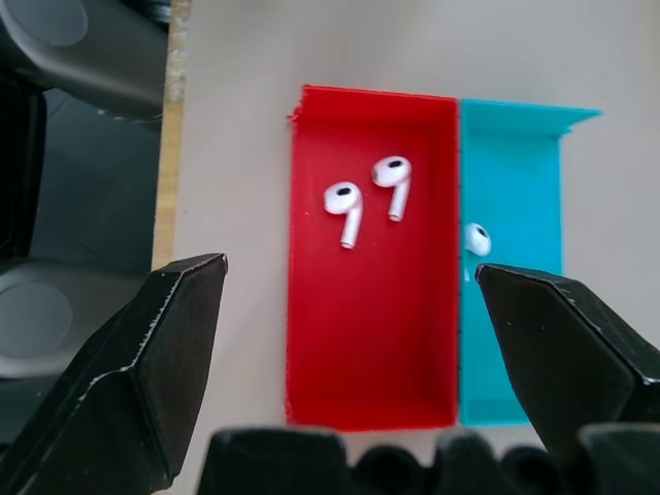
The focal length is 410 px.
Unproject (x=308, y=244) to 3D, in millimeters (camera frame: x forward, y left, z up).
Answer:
(206, 8, 0)

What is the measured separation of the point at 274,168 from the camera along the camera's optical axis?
212 mm

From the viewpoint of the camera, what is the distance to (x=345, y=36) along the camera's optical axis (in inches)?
8.73

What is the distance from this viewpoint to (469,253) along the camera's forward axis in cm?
21.4

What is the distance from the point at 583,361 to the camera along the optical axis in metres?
0.066

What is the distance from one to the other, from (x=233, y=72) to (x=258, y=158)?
4.8 centimetres

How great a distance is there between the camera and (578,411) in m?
0.068

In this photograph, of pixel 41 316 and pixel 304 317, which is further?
pixel 41 316

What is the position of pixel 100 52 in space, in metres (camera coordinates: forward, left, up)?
(0.329, 0.184, 0.158)

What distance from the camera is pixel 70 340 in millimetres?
292

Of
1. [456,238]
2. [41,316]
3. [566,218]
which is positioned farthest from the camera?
[41,316]

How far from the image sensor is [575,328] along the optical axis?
67mm

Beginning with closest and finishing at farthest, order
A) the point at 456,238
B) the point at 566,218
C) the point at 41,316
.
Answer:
1. the point at 456,238
2. the point at 566,218
3. the point at 41,316

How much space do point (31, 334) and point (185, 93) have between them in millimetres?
209

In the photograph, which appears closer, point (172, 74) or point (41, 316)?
point (172, 74)

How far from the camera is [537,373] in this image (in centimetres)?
7.8

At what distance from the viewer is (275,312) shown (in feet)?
0.673

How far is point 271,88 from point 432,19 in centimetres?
10.0

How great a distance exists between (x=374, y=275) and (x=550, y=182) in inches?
4.45

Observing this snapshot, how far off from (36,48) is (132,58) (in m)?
0.068

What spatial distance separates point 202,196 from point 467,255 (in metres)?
0.141

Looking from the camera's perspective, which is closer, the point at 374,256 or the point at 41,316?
the point at 374,256

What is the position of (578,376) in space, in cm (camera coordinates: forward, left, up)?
(6.7, -4.2, -2.2)
